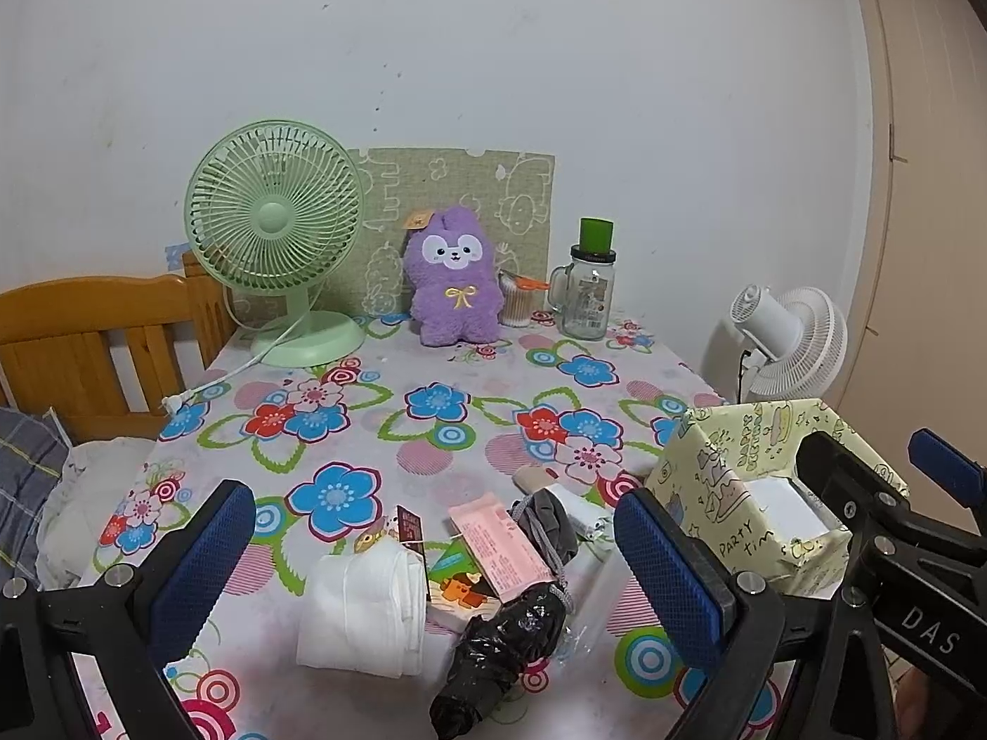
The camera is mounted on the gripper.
Return the name of the smaller real object: the purple plush or the white cloth at (363, 603).
Answer: the white cloth
If the cartoon-printed box at (761, 524) were picked up and set down at the white cloth at (363, 603), which way would it have moved across the image: left or right?
Answer: left
Would a robot that picked up the white cloth at (363, 603) and carried it to the purple plush need to move it farther from the camera or closer to the camera?
Answer: farther
Okay, so there's the pink packet. Is the green fan closer to the camera than that, or farther?
Answer: farther
From where the camera sits, is the cartoon-printed box at (761, 524) closer or farther than the green fan?
Answer: closer
Horizontally in the image, is the cartoon-printed box at (761, 524) on the left or the right of the green fan?
Answer: right
